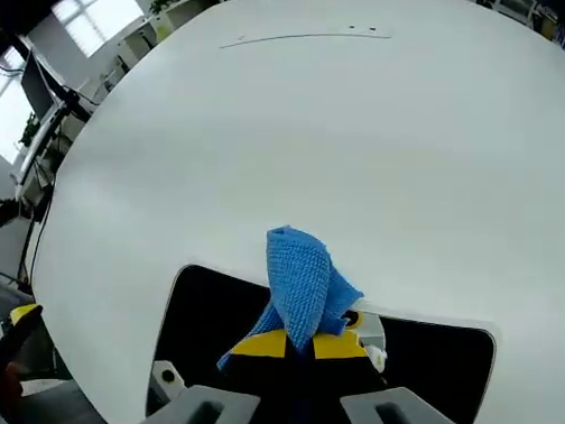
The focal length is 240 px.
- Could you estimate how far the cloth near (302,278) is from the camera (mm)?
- Approx. 93 mm.
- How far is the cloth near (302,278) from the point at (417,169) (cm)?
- Approx. 12.8 cm.
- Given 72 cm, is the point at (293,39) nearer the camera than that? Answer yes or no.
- Yes.
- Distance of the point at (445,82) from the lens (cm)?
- Approx. 18.9 cm.
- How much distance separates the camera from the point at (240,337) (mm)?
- Approx. 136 mm.
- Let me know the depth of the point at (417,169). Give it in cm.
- Approx. 15.6 cm.
